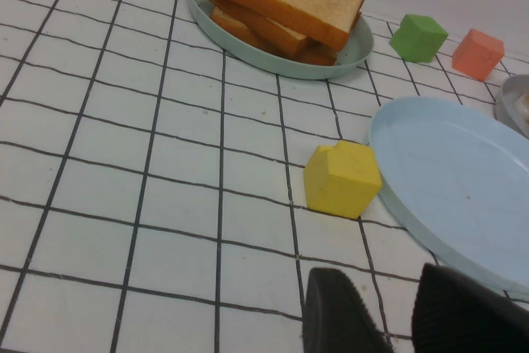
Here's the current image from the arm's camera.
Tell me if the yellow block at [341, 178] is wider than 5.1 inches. No.
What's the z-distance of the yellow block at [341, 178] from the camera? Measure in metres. The camera sees the yellow block at [341, 178] at a depth of 0.299 metres.
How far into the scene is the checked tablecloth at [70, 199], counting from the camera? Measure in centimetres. From where the picture was taken, the checked tablecloth at [70, 199] is about 27.1 centimetres away.
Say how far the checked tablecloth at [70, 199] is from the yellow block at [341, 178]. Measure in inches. The 3D distance between the checked tablecloth at [70, 199] and the yellow block at [341, 178] comes to 6.5 inches.
